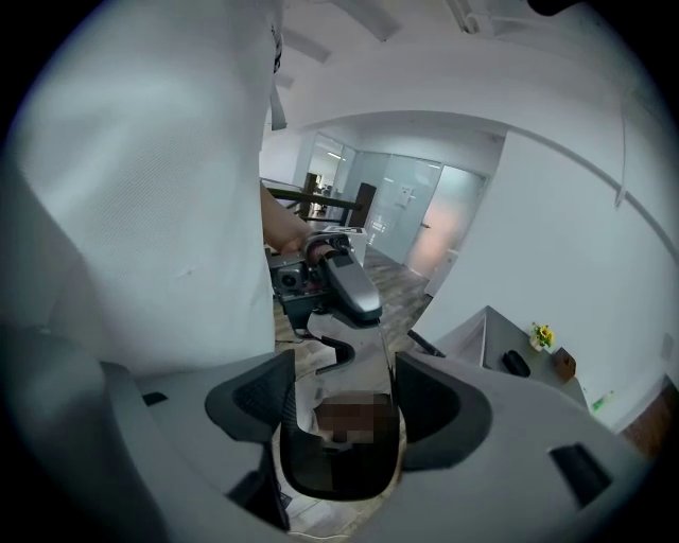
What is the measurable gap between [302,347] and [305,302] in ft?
3.82

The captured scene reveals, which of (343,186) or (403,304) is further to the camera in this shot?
(343,186)

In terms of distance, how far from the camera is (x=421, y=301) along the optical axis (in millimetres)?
2242

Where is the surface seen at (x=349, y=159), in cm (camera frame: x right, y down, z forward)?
(18.6, -295.8, 368.5)

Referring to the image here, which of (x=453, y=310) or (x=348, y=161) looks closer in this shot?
(x=453, y=310)

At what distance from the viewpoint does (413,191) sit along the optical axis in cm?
289.1

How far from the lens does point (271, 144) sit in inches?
101.45

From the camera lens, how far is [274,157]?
2.74 metres

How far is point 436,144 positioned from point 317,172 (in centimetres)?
263.1

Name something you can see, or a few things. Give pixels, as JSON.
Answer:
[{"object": "dark lens", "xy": [340, 461]}]

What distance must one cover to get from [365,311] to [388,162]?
4.00m

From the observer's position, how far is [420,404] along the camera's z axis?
2.42 inches

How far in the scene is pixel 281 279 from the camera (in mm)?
187

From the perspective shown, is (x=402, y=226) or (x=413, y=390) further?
(x=402, y=226)

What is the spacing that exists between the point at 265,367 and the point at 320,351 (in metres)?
1.27

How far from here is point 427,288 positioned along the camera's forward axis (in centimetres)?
248.5

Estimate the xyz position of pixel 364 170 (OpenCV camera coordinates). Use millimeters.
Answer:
(545, -2550, 3575)

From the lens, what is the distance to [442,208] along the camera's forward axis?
258.7cm
